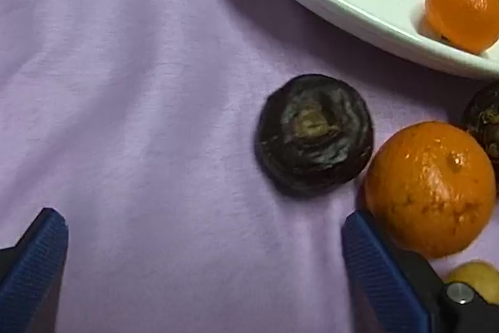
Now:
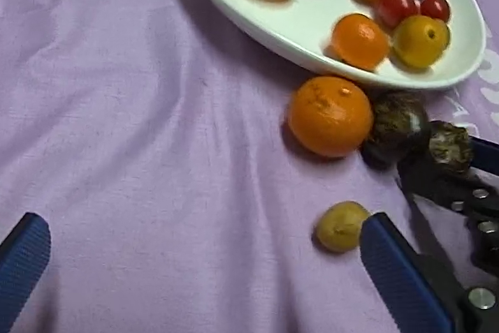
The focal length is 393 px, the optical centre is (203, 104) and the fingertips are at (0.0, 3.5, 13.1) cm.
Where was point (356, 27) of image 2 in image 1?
out of view
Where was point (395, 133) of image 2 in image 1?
out of view
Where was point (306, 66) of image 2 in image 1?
[393, 50]
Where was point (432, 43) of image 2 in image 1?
out of view
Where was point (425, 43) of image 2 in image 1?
out of view
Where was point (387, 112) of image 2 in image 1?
out of view
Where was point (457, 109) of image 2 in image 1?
out of view
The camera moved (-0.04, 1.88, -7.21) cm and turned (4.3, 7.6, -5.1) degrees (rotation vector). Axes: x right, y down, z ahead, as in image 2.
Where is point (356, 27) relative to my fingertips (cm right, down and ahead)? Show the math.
Match in image 1: out of view, so can't triangulate
Depth ≈ 22.0 cm
Right of the camera ≈ 9.2 cm
Down from the camera ≈ -4.6 cm
From the fingertips = (right, down, depth) − fingertips = (9.2, -4.6, 22.0) − (0.0, 3.5, 13.1) = (9.2, -8.1, 8.9) cm
Between the fingers? no
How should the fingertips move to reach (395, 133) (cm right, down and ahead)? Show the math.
Match in image 1: out of view, so can't triangulate
Depth ≈ 18.7 cm
Right of the camera ≈ 10.0 cm
Down from the camera ≈ 1.5 cm
From the fingertips = (right, down, depth) − fingertips = (10.0, 1.5, 18.7) − (0.0, 3.5, 13.1) = (10.0, -2.0, 5.6) cm
Between the fingers? no
